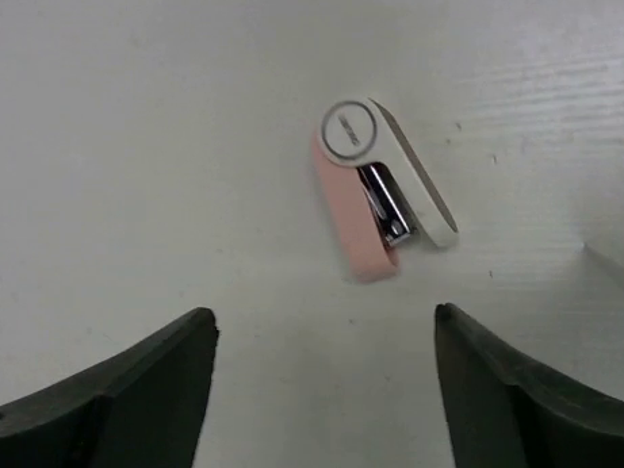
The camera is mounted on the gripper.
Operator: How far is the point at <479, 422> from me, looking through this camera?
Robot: About 9.9 centimetres.
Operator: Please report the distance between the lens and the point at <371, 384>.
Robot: I'd estimate 23.4 centimetres.
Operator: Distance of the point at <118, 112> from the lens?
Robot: Looks like 27.8 centimetres.
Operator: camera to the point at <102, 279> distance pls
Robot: 28.4 centimetres, roughly.
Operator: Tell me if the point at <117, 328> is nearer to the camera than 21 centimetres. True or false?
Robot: false
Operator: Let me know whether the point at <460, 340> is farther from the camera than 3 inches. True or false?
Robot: true
